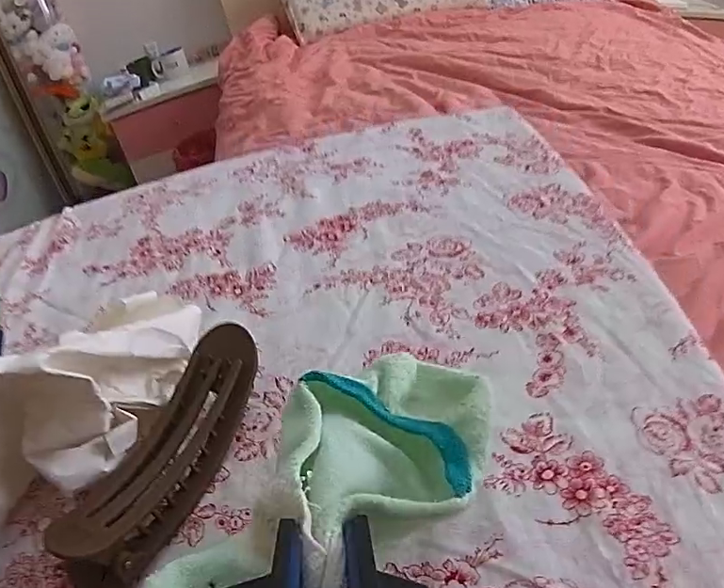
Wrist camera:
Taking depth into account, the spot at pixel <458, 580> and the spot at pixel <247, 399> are 9.2 centimeters apart.
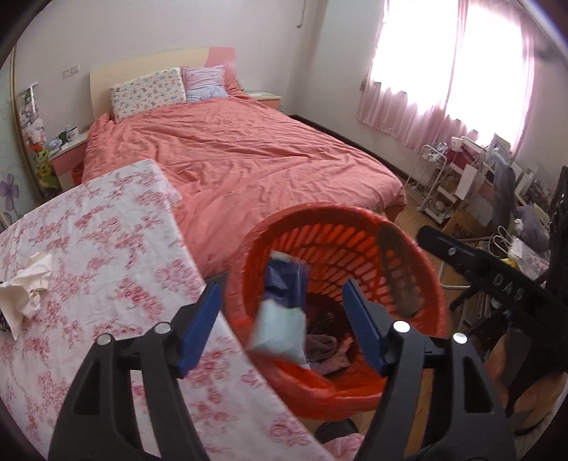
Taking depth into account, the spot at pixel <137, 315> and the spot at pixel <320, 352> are 31.4 centimeters apart.
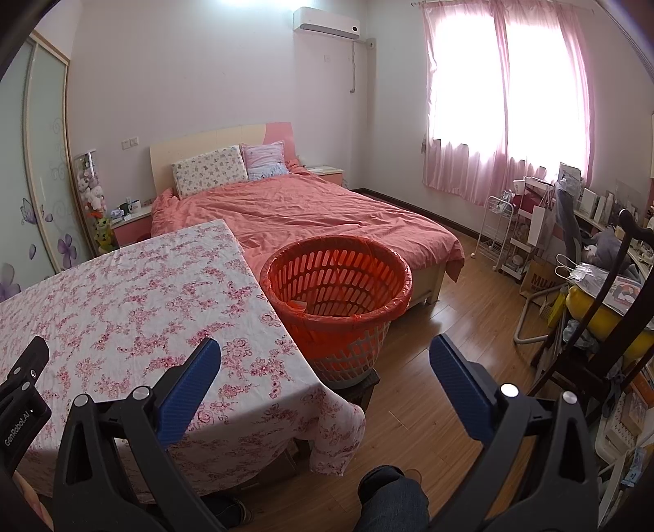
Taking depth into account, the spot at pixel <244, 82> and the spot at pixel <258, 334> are 256.8 centimeters apart.
